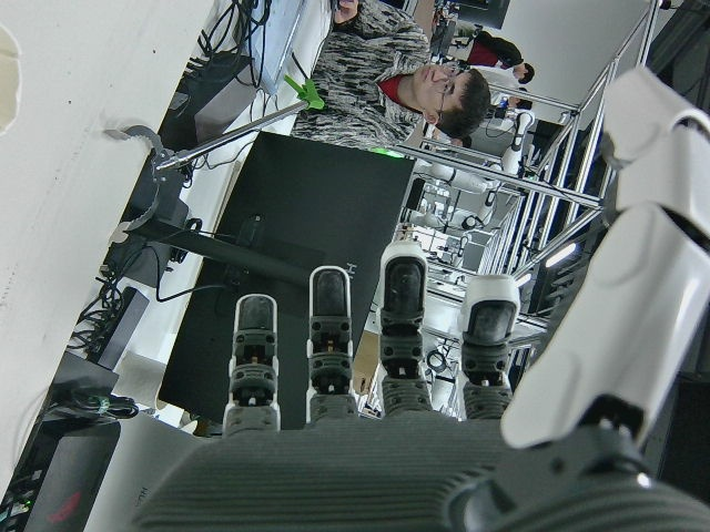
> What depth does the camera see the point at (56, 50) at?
Around 519 mm.
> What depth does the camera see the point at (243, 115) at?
Around 1119 mm.
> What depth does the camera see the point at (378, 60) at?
Around 1671 mm.
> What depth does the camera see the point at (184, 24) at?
Around 701 mm.
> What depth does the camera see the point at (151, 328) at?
Around 1010 mm.
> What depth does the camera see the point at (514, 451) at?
Around 103 mm.
